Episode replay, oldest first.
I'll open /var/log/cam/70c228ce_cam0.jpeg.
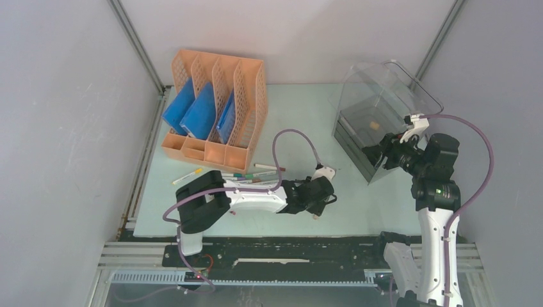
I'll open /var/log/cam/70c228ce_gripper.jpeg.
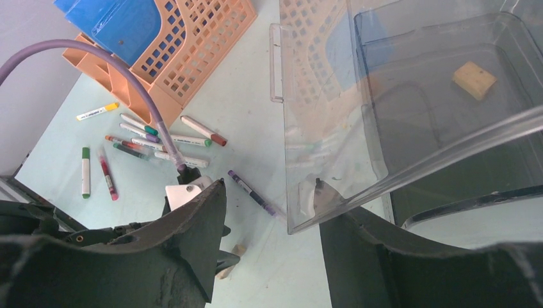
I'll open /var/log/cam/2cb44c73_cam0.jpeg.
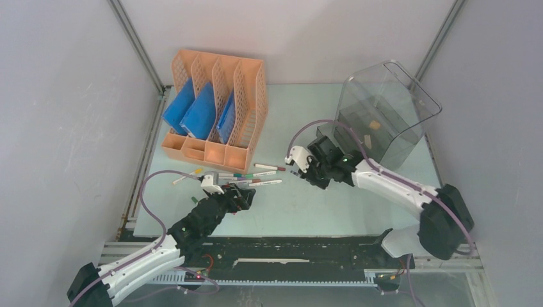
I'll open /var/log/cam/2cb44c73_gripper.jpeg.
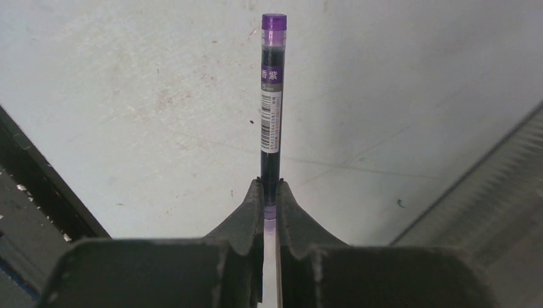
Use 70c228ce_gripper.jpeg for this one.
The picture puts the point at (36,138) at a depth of 761 mm.
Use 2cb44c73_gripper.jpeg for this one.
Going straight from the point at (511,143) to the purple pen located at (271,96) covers 178 mm.
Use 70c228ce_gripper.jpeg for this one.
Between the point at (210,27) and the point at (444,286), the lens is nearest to the point at (444,286).
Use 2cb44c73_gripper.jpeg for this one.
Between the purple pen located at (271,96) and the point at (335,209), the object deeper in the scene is the point at (335,209).
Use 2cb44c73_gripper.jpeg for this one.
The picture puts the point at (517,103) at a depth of 244 mm.
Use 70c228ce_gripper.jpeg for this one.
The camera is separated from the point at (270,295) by 386 mm.
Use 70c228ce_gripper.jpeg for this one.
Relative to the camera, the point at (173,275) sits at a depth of 71 mm.
